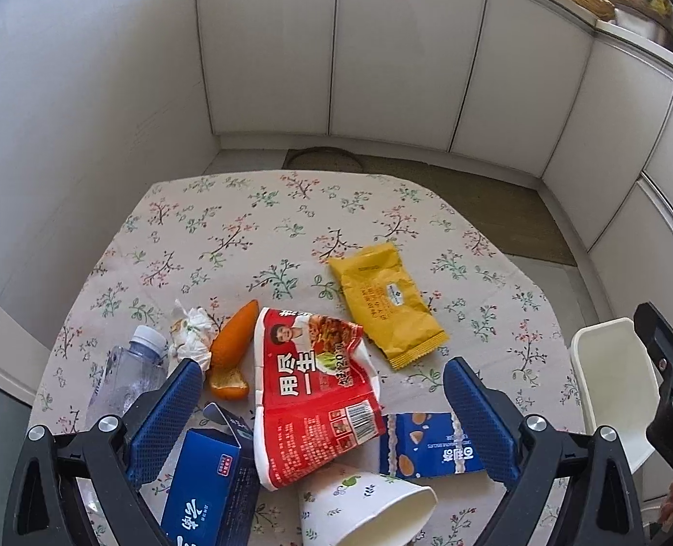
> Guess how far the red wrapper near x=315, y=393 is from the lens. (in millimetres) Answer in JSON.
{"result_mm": 209}
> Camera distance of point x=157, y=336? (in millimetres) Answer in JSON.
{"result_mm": 221}
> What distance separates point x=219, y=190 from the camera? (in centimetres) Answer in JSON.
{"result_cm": 38.3}
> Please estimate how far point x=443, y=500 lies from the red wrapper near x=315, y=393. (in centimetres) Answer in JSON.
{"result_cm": 14.6}
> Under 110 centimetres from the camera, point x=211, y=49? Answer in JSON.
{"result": true}
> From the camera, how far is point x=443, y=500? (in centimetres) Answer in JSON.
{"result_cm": 18.0}
